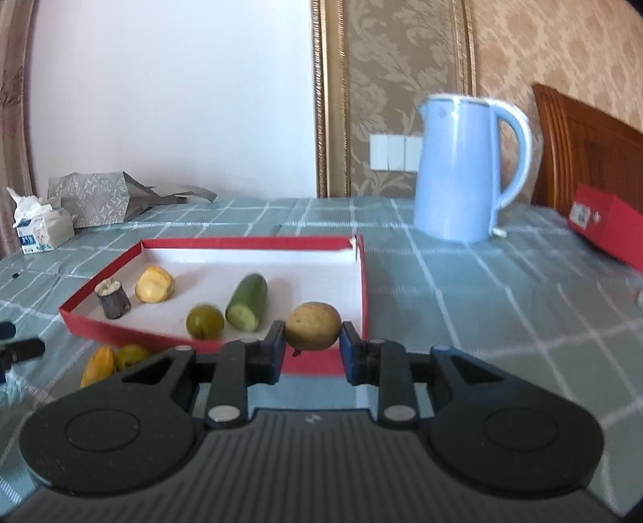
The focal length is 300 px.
Estimate, in the real 3D scene, the distance from the spot at pixel x=542, y=263 to the spot at pixel x=432, y=458. Reply in plain English.
=> It comes to 45.2cm.
How far do you reckon the spot at pixel x=528, y=373 is from the spot at pixel x=478, y=33? Reply in plain English.
=> 85.4cm
Say how far the spot at pixel x=270, y=87 is from the spot at pixel x=74, y=271. Reply in plain English.
=> Approximately 65.6cm.
Work out how far the spot at pixel x=432, y=458 is from the camera's viewpoint. Reply in plain English.
=> It's roughly 4.2cm from the lens.
Which one is less deep in the scene, the spot at pixel x=528, y=373 or the spot at pixel x=74, y=271? Reply in plain English.
=> The nearer one is the spot at pixel x=528, y=373.
Which one is closer up, the spot at pixel x=542, y=263 or the spot at pixel x=280, y=489? Reply in plain English.
=> The spot at pixel x=280, y=489, I think.
What's the range from the camera to the spot at pixel x=270, y=87? Reply in plain English.
=> The depth is 72.5cm.
If I'm looking through this camera, how far away is the spot at pixel x=478, y=33? Reply in plain English.
=> Its depth is about 56.2cm.
